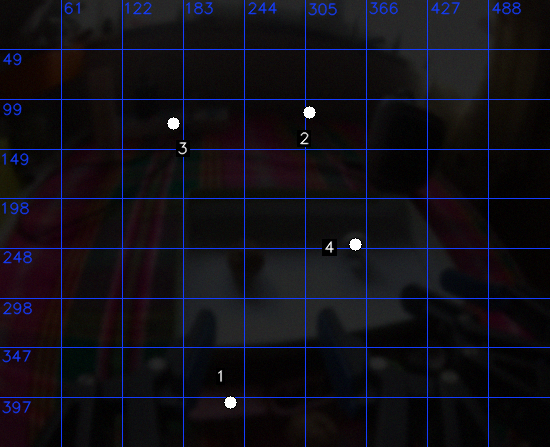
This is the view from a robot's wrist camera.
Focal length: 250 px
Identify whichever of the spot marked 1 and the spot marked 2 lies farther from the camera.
the spot marked 2
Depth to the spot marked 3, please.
about 38.2 cm
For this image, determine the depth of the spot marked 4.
about 21.6 cm
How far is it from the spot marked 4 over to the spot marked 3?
about 35.2 cm
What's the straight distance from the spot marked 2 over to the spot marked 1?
about 61.6 cm
